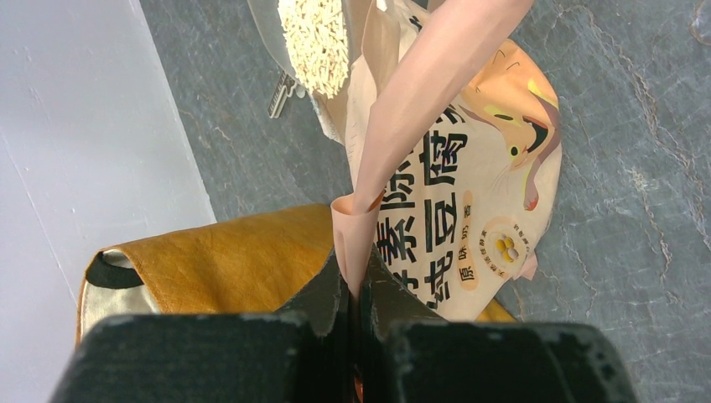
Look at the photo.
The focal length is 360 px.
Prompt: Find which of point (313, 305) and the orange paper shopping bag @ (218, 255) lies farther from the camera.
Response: the orange paper shopping bag @ (218, 255)

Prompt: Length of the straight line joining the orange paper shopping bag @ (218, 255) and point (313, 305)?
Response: 15.5 cm

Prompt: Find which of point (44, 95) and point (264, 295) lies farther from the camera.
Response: point (44, 95)

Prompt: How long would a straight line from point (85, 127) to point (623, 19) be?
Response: 68.1 cm

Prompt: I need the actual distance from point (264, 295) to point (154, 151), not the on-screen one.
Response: 52.9 cm

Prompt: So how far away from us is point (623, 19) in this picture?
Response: 24.4 cm

